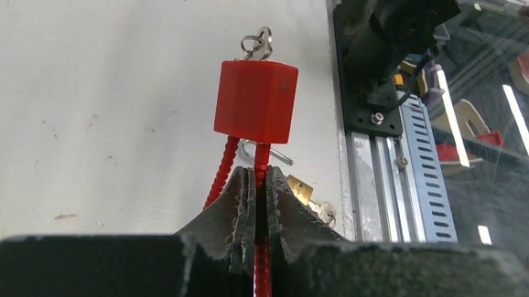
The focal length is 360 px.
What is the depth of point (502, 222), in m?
0.39
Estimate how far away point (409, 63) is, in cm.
46.4
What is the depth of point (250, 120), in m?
0.14
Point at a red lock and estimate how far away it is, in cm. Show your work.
Position in the image: (256, 89)
Edge pixels: (250, 139), (261, 60)
Size in pixels = √((261 − 250)² + (139 − 60)²) = 80 px
Actual size ≈ 3.0 cm
Distance from the camera = focal length × actual size / size in pixels = 360 × 3.0 / 80 = 13.5 cm
